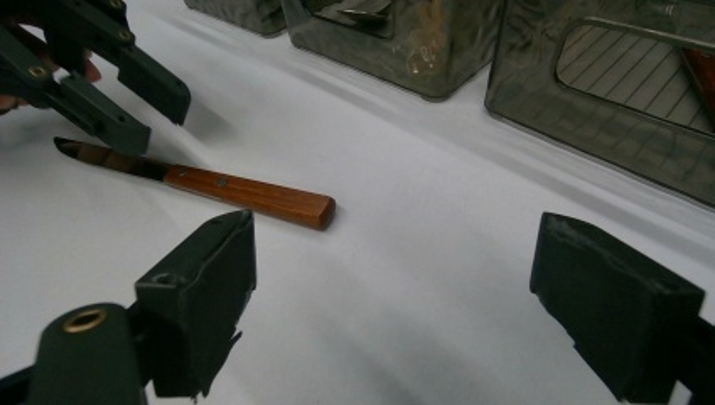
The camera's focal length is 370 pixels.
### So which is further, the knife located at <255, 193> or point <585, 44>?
Point <585, 44> is further away.

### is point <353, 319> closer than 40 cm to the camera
Yes.

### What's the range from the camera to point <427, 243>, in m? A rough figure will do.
Maybe 0.16 m.

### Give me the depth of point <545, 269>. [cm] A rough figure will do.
It's 9 cm away.

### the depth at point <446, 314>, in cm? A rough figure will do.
About 14 cm from the camera.

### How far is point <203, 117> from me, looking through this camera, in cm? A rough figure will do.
Looks like 25 cm.

